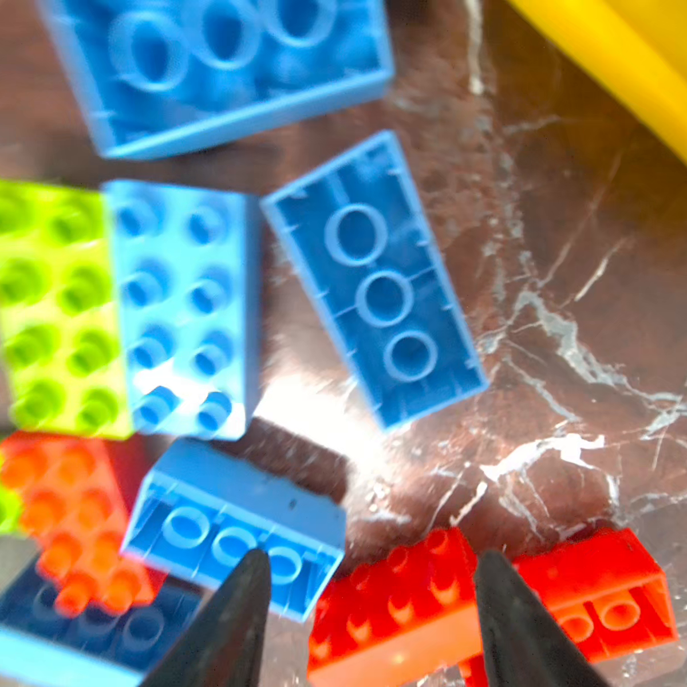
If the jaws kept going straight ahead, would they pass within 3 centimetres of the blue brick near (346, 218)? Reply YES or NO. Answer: NO
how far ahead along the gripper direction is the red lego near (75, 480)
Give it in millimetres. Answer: Roughly 25 millimetres ahead of the tips.
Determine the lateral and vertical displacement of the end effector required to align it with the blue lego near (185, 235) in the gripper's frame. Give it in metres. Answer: To line the gripper up with the blue lego near (185, 235) in its own frame, it should move 0.044 metres to the left and 0.069 metres up.
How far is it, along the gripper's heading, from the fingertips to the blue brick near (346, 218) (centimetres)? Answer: 3.3 centimetres or so.
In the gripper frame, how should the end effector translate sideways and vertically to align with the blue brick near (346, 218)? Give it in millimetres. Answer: Go 6 millimetres to the left and 72 millimetres up.
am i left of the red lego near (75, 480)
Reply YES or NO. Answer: NO
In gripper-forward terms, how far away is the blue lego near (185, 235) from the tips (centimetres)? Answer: The blue lego near (185, 235): 3.0 centimetres.
